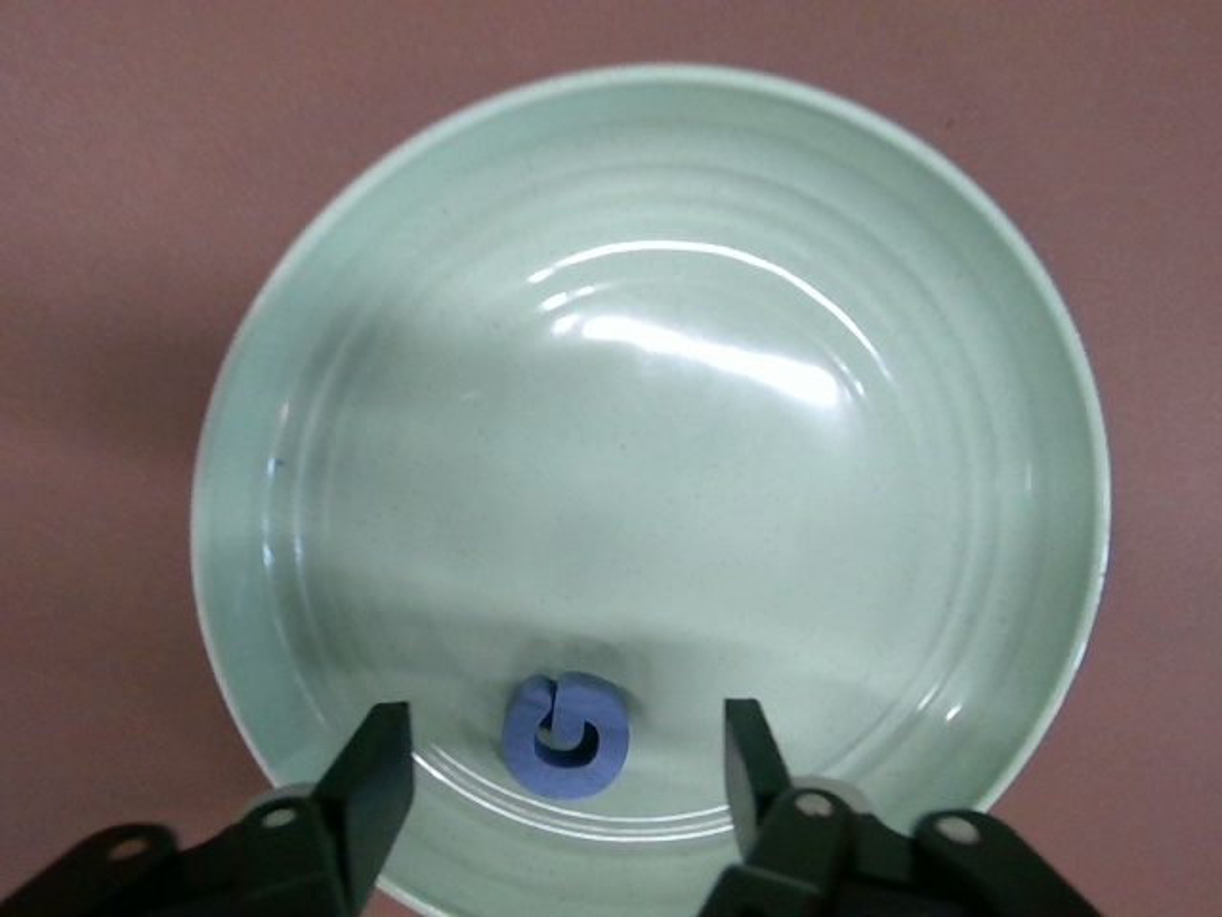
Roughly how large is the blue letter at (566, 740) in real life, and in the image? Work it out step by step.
Real span ≈ 3.2 cm
Endpoints: (566, 673), (566, 801)
Span in the image = 801 - 673 = 128 px
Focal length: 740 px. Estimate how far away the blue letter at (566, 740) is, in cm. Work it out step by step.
Distance from the camera = focal length * real span / span in the image = 740 * 3.2 / 128 = 18.5 cm
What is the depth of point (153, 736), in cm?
17.9
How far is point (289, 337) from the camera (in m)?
0.148
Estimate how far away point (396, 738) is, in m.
0.143
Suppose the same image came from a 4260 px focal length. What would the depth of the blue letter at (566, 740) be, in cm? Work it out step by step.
Distance from the camera = focal length * real span / span in the image = 4260 * 3.2 / 128 = 106.5 cm
